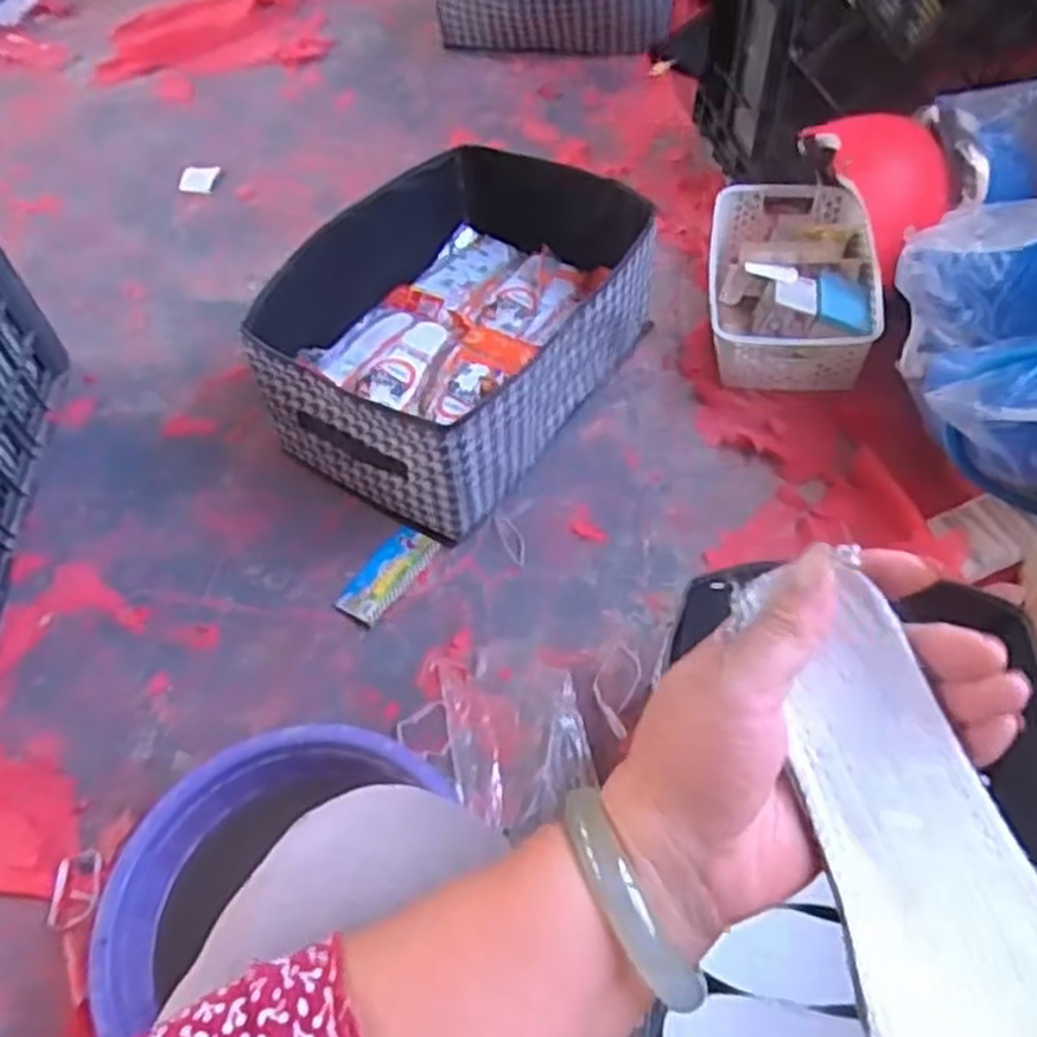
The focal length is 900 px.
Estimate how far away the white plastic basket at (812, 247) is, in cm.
113.3
